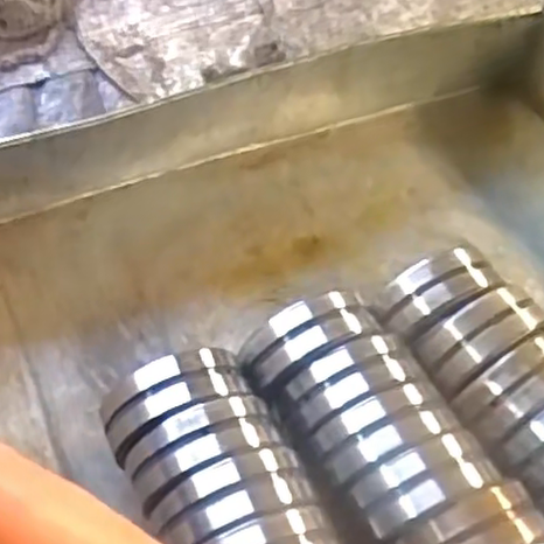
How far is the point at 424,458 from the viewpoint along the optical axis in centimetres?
56.4

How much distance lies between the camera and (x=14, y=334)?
689 millimetres

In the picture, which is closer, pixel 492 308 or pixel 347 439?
pixel 347 439

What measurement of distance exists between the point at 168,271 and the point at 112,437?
0.219 meters

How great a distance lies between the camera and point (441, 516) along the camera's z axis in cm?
55.0

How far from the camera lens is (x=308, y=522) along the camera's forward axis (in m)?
0.535

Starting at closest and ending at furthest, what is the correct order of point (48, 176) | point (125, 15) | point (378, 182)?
point (48, 176), point (378, 182), point (125, 15)

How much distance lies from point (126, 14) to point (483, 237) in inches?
26.58

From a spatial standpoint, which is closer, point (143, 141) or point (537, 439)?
point (537, 439)

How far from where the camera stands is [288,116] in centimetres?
83.6

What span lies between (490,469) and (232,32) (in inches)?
32.09

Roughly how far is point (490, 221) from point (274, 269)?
0.239m

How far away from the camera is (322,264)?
79.4cm

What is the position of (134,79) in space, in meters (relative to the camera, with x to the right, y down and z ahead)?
(-0.202, -0.282, 1.122)

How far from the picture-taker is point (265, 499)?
532 mm

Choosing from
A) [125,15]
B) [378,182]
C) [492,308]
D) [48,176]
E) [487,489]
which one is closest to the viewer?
[487,489]

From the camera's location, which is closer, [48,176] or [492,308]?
[492,308]

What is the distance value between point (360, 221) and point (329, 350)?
26.9cm

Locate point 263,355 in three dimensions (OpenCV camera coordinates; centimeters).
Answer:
(-0.9, 6.6, 63.0)

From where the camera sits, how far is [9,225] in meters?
0.751

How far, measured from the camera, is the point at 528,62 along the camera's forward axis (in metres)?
0.952

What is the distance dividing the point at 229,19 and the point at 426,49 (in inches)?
16.77

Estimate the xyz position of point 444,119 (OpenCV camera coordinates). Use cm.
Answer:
(19.3, -17.6, 93.2)
